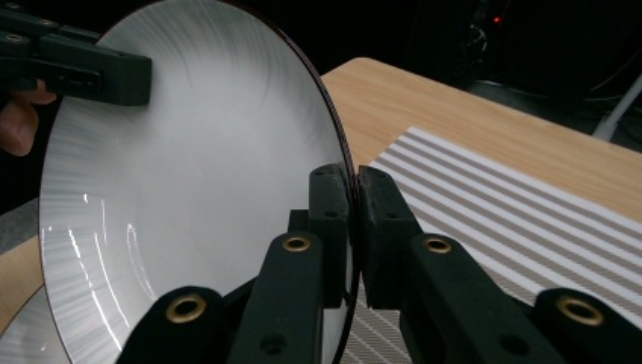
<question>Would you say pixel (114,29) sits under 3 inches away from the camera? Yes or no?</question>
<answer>No.</answer>
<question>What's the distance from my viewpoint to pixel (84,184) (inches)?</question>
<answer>6.8 inches.</answer>
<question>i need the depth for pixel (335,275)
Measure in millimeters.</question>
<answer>76 millimeters.</answer>
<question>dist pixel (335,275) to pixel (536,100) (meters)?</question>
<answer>2.024 meters.</answer>
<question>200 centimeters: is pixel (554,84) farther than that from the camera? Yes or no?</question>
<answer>No.</answer>
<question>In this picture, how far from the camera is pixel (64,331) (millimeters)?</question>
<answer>149 millimeters.</answer>
